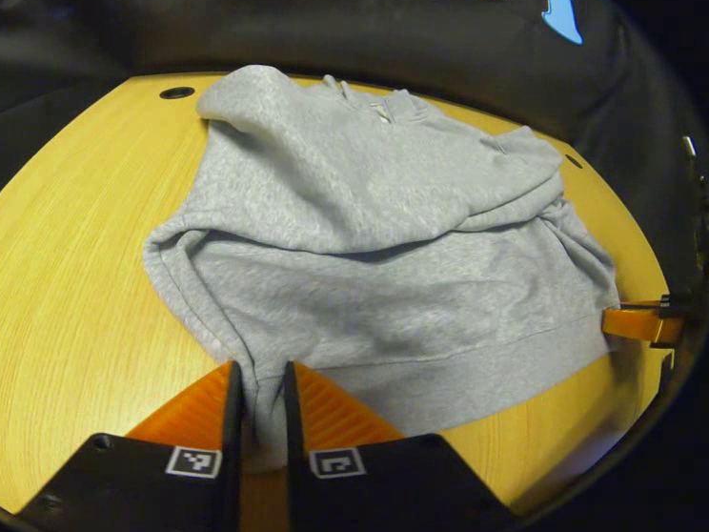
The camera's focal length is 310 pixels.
### Give me the depth of the yellow wooden table at column 58, row 294. Use a full sentence.
The image puts the yellow wooden table at column 58, row 294 at a depth of 12.1 centimeters.

### For this image, determine the depth of point column 135, row 83. Use a full sentence.
Measured from the camera, point column 135, row 83 is 31.9 centimeters away.

### What's the z-distance of point column 366, row 335 from the camera? Use a full sentence.
Relative to the camera, point column 366, row 335 sits at a depth of 15.8 centimeters.

